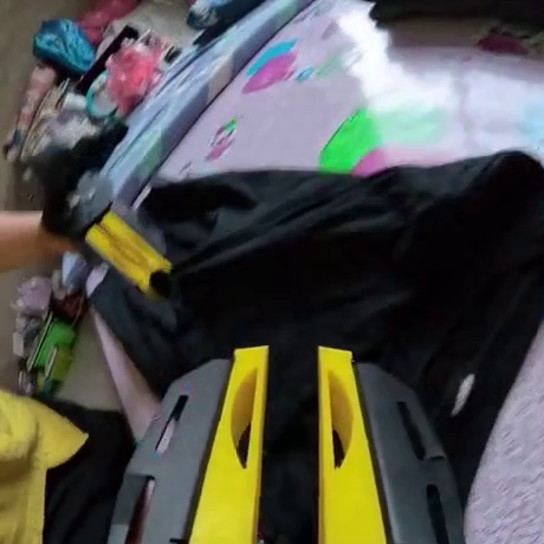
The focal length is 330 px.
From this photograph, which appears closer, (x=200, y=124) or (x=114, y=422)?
(x=114, y=422)

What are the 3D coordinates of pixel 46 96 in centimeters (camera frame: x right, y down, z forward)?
(-142.5, -123.3, 179.4)

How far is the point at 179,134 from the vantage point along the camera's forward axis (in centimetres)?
79.3

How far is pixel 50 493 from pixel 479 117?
1.884 feet

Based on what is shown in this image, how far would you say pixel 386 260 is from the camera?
255 millimetres

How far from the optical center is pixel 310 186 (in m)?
0.344

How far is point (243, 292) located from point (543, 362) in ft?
0.847

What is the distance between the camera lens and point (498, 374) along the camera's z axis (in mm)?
173

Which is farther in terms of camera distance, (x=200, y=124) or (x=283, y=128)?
(x=200, y=124)

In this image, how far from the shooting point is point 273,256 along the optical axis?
0.304m

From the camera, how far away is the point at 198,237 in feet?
1.504

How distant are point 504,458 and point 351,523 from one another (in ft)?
0.549

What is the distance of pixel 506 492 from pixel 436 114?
0.349 meters

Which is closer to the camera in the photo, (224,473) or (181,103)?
(224,473)

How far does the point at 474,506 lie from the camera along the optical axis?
0.144 metres

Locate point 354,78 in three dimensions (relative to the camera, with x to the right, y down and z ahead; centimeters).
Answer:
(11.5, -28.7, 45.2)

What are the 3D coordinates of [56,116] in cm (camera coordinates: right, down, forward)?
(-112.6, -89.7, 152.6)

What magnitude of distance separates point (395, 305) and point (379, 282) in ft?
0.094

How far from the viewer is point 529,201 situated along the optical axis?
0.198 metres

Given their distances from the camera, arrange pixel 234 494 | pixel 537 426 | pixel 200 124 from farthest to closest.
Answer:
pixel 200 124 → pixel 537 426 → pixel 234 494

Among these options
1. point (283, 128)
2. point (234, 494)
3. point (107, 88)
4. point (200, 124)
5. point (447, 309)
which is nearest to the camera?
point (234, 494)

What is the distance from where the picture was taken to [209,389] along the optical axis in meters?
0.091

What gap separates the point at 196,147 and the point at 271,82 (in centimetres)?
20.3
